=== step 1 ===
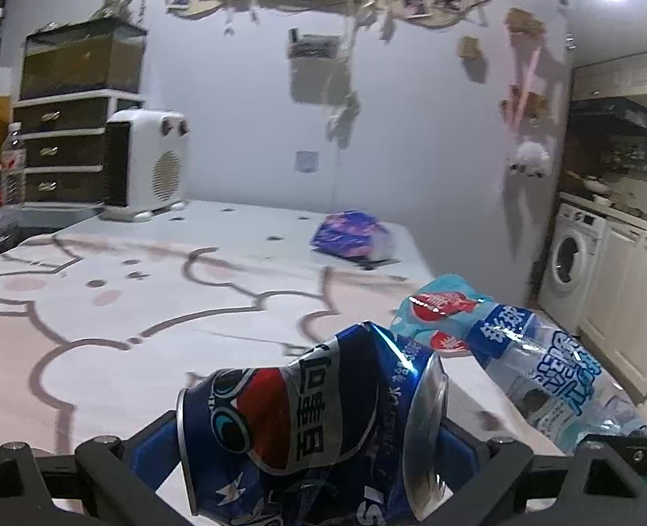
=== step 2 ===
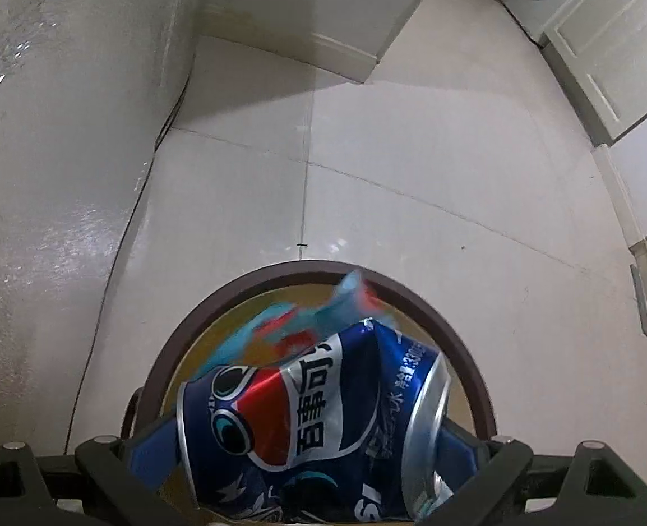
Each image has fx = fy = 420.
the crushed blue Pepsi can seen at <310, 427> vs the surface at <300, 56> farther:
The surface at <300, 56>.
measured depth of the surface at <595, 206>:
117.1 cm.
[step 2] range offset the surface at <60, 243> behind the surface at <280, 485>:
16.1 cm.
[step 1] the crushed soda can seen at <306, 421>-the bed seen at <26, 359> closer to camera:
The crushed soda can.
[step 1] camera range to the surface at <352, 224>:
70.7 cm.
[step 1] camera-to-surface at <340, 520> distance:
10.9 cm.
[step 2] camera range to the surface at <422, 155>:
84.2 cm.
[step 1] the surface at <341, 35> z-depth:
97.6 cm.
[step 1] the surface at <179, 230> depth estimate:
77.9 cm.
